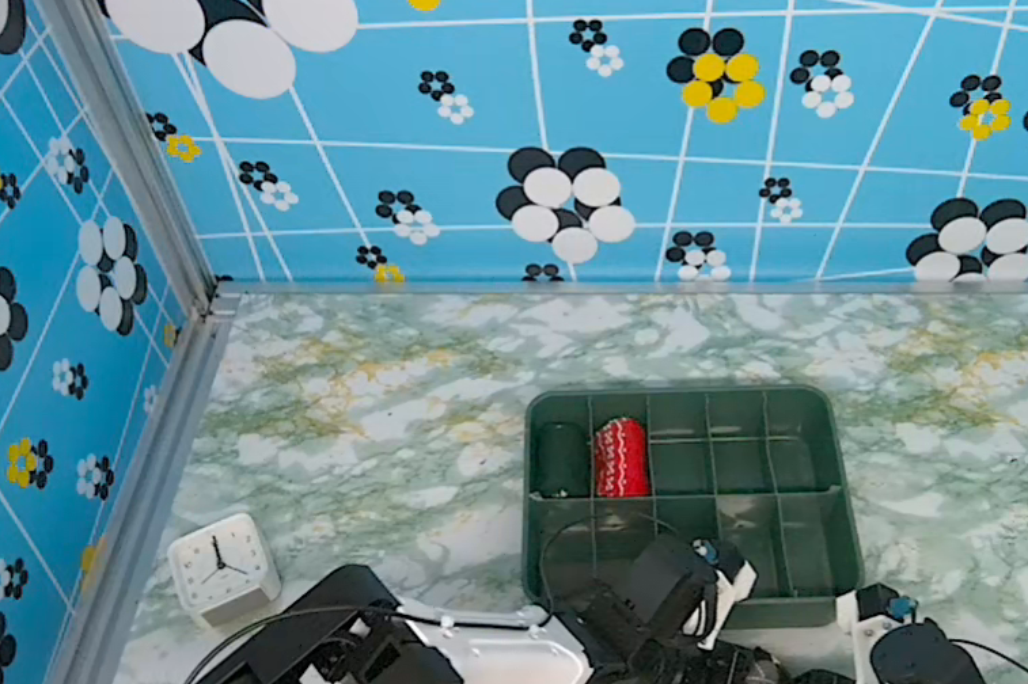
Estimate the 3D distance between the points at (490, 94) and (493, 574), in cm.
50.6
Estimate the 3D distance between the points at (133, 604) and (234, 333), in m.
0.349
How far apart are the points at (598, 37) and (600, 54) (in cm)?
2.4
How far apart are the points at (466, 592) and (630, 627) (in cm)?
28.8
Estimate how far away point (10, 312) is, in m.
0.905
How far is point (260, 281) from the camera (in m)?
1.265
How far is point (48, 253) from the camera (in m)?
1.008
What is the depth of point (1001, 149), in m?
1.110
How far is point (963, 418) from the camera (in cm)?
109.9
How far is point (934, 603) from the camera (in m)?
0.967
